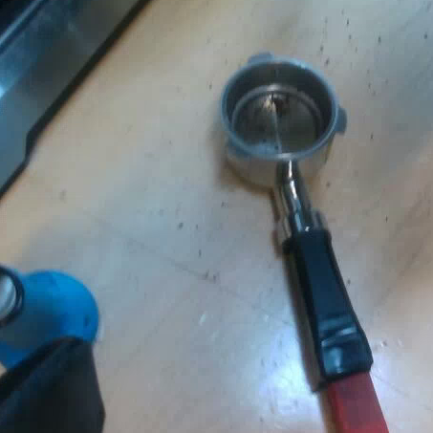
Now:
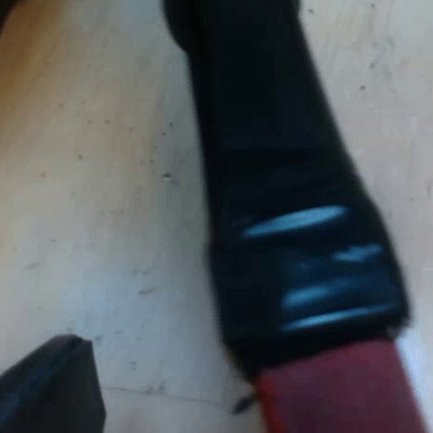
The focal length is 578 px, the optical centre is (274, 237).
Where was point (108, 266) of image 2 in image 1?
[205, 175]
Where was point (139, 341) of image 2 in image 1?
[211, 239]
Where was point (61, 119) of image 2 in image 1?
[203, 51]
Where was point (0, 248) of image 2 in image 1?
[129, 133]
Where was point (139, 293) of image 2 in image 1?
[221, 204]
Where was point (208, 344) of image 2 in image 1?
[261, 259]
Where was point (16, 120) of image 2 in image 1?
[169, 39]
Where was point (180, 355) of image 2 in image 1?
[238, 259]
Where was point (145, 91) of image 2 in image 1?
[275, 52]
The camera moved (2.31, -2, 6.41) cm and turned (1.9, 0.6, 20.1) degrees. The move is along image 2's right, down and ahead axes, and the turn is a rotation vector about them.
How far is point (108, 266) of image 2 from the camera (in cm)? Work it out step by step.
In image 1: (205, 175)
Lens distortion: small
With the camera's turn undone = (205, 175) rotated by (-1.9, -0.6, -20.1) degrees = (185, 222)
Shift in x = 185 - 108 = 77 px
Pixels from centre = 185 - 274 = -89 px
Depth = (focal length * move right - pixels from centre * move ahead) / shift = (578 * 2.31 - (-89) * 6.41) / 77 = (1335.18 - (-570.49)) / 77 = 1905.67 / 77 = 24.7 cm
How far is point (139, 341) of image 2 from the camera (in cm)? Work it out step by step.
In image 1: (211, 239)
Lens distortion: small
With the camera's turn undone = (211, 239) rotated by (-1.9, -0.6, -20.1) degrees = (213, 280)
Shift in x = 213 - 139 = 74 px
Pixels from centre = 213 - 274 = -61 px
Depth = (focal length * move right - pixels from centre * move ahead) / shift = (578 * 2.31 - (-61) * 6.41) / 74 = (1335.18 - (-391.01)) / 74 = 1726.19 / 74 = 23.3 cm
